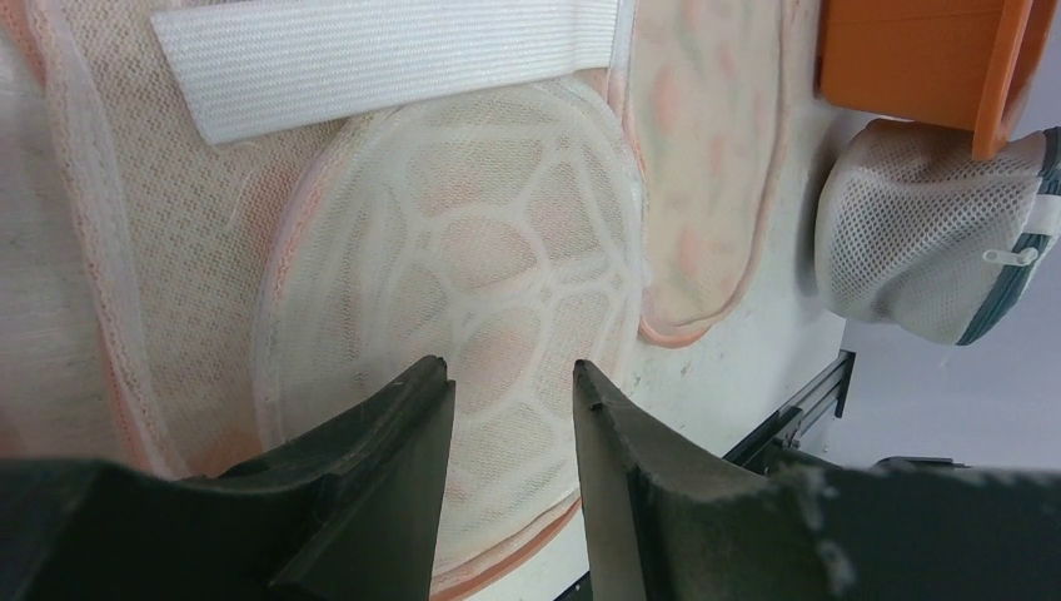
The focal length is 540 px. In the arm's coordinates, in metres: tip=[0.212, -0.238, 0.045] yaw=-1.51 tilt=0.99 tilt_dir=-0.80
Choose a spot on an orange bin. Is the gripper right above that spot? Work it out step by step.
Orange bin: pixel (930, 61)
Spot straight below the gripper: (437, 341)
Gap right in the picture ≈ 0.309 m
Gap up in the picture ≈ 0.104 m
Picture right, in the arm's axes = (cos(yaw), sin(yaw)) = (cos(-1.51), sin(-1.51)) = (0.061, -0.998)
Picture up, in the arm's axes = (-sin(yaw), cos(yaw)) = (0.998, 0.061)
Move = gap right × picture right + gap up × picture up = 0.309 × (0.061, -0.998) + 0.104 × (0.998, 0.061) = (0.123, -0.302) m
Target = tip + move = (0.212, -0.238) + (0.123, -0.302) = (0.335, -0.540) m
Length of the move = √(0.123² + (-0.302)²) = 0.326 m
Lined up (within 0.02 m)? 0.326 ≥ 0.02, so no
